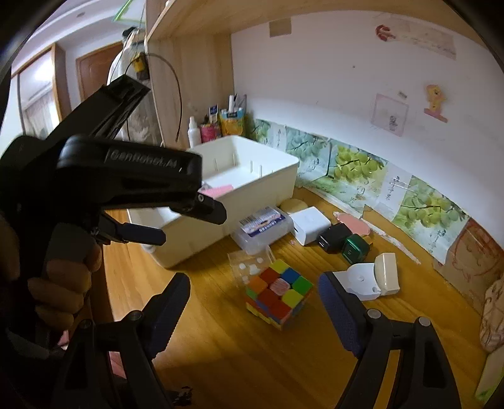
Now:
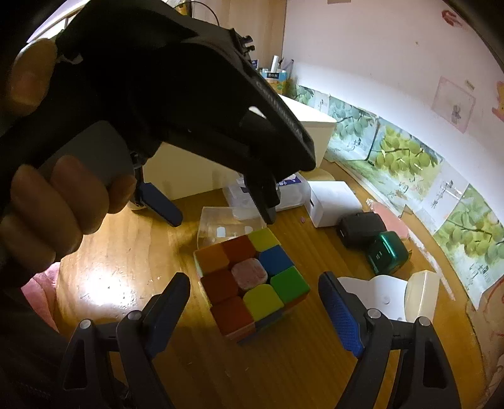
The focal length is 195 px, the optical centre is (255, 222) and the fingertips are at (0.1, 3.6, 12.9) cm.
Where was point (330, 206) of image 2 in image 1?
[309, 229]
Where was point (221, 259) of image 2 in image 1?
[263, 284]
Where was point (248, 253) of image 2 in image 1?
[275, 276]
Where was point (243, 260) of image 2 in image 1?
[274, 281]
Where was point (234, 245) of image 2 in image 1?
[266, 274]
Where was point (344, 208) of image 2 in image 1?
[318, 227]
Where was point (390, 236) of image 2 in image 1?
[354, 238]
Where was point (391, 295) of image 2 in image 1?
[364, 274]
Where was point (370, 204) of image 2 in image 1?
[336, 216]
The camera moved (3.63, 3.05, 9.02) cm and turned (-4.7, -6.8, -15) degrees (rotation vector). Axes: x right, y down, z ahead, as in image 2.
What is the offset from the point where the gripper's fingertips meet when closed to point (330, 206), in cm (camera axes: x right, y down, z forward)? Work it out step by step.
In image 1: (309, 229)
Lens distortion: too large to triangulate
Depth by eye ≈ 19.4 cm
Right of the camera ≈ 7.9 cm
Down from the camera ≈ -1.7 cm
Offset = (right, down, depth) - fingertips = (7.9, -1.7, 19.4) - (0.1, 3.6, 12.9) = (7.8, -5.3, 6.5) cm
Would closing now pinch that exact spot? no
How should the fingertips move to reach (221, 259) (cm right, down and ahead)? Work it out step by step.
In image 1: (263, 284)
Lens distortion: small
Without the rotation = (263, 284) rotated by (4.7, 6.8, 15) degrees = (272, 270)
Shift in x = 272 - 221 = 51 px
Pixels from centre = 272 - 255 = 17 px
Depth = (focal length · move right - pixels from centre · move ahead) / shift = (195 · 3.63 - 17 · 9.02) / 51 = (707.85 - 153.34) / 51 = 554.51 / 51 = 10.9 cm
Right of the camera = (x - centre x) · depth / focal length = (221 - 255) · 10.9 / 195 = -1.9 cm
Down from the camera = (y - centre y) · depth / focal length = (259 - 222) · 10.9 / 195 = 2.1 cm
Offset = (right, down, depth) - fingertips = (-1.9, 2.1, 10.9) - (0.1, 3.6, 12.9) = (-2.0, -1.5, -2.0) cm
Would closing now pinch that exact spot? no
